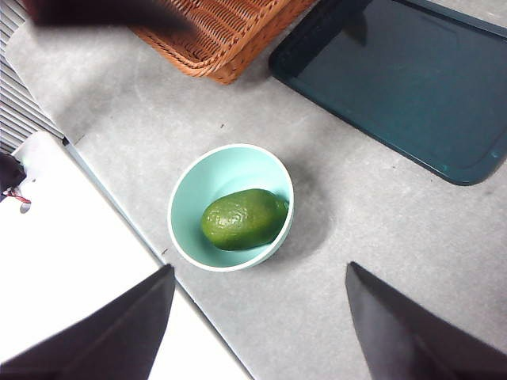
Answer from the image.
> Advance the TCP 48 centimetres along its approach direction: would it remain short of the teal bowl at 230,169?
No.
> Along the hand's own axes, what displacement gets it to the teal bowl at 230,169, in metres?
Measured from the fingertips in the end effector's frame, the teal bowl at 230,169 lies 0.030 metres to the left, 0.040 metres down and 0.237 metres forward.
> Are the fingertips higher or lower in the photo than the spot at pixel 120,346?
The fingertips are higher in the photo.
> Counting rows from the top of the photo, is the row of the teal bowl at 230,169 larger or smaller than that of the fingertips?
The row number is smaller for the teal bowl at 230,169.
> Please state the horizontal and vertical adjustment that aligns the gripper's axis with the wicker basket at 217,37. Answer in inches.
Aligning the claw with the wicker basket at 217,37 in gripper coordinates takes 2.2 inches to the left and 3.4 inches up.
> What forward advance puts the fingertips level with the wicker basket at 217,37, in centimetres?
40.3 centimetres or so.
